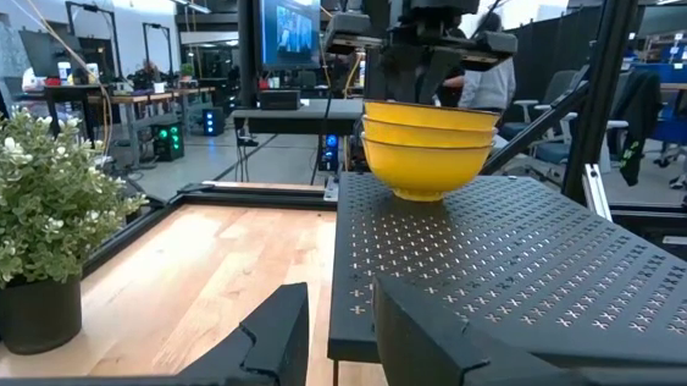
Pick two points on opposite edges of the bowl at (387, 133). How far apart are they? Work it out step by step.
True size: about 10.5 cm
Opposite edges: (364, 129), (492, 140)
Size in the image = sqrt((492 - 364)^2 + (140 - 129)^2) = 128 px
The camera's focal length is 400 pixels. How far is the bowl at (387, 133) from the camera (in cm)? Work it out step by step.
Distance from the camera = focal length * true size / size in the image = 400 * 10.5 / 128 = 32.8 cm
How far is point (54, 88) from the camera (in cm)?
314.1
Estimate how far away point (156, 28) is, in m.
3.988
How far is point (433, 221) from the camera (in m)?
0.320
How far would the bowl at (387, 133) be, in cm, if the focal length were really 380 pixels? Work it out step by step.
Distance from the camera = focal length * true size / size in the image = 380 * 10.5 / 128 = 31.2 cm
